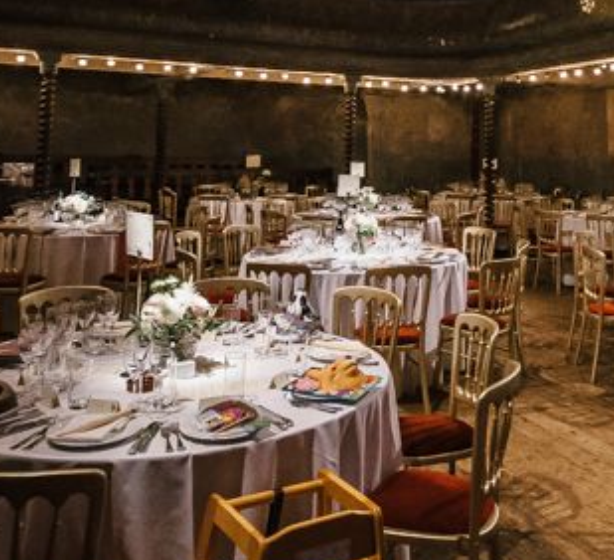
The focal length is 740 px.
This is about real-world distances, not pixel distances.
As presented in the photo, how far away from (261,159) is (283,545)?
14.1m

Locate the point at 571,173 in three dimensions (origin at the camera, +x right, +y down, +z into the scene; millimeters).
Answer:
(5384, -2290, 15662)

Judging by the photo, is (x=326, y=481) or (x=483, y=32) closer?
(x=326, y=481)

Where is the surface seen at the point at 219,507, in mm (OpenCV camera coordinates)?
(-228, 547, 1974)

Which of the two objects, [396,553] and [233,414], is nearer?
[233,414]

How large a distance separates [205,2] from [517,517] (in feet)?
30.6

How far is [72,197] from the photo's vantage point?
27.2 feet

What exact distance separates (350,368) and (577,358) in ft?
15.0

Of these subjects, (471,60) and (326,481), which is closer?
(326,481)

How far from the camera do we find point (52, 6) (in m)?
9.86

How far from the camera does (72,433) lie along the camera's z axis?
2425 mm

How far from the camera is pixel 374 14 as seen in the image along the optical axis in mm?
12683

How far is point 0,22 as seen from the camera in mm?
9445

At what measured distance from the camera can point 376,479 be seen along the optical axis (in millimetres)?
3074

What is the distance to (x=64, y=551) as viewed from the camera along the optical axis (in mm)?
2385

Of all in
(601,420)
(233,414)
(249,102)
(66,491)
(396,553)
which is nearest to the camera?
(66,491)

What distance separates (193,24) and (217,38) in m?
0.49

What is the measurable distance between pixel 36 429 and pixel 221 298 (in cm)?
361

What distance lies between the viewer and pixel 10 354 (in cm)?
324

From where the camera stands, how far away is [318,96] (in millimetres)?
15882

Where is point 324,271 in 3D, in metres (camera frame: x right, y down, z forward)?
(0.12, -0.10, 5.71)

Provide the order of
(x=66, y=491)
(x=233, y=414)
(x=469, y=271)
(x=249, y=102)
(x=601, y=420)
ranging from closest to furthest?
(x=66, y=491)
(x=233, y=414)
(x=601, y=420)
(x=469, y=271)
(x=249, y=102)

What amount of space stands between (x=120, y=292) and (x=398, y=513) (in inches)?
216
